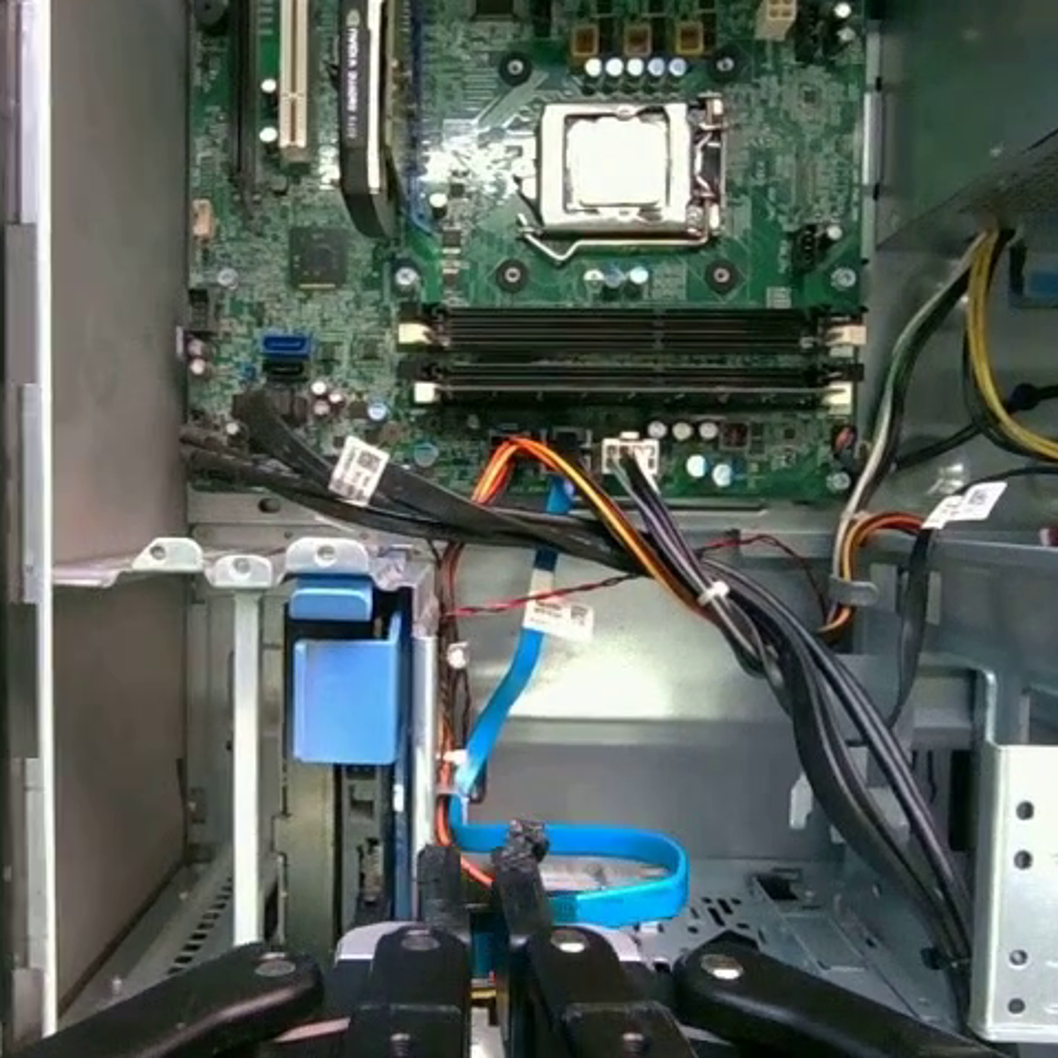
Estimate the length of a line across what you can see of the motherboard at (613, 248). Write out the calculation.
Actual span ≈ 24.2 cm
Edge pixels: (191, 245), (861, 251)
Apparent span = √((861 - 191)² + (251 - 245)²) = 670 px
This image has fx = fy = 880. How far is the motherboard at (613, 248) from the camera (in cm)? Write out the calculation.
Distance = focal length × actual span / apparent span = 880 × 24.2 / 670 = 31.8 cm
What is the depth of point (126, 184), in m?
0.272
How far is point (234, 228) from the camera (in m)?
0.321
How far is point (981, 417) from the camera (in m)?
0.284
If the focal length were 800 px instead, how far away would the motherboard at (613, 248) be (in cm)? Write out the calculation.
Distance = focal length × actual span / apparent span = 800 × 24.2 / 670 = 28.9 cm
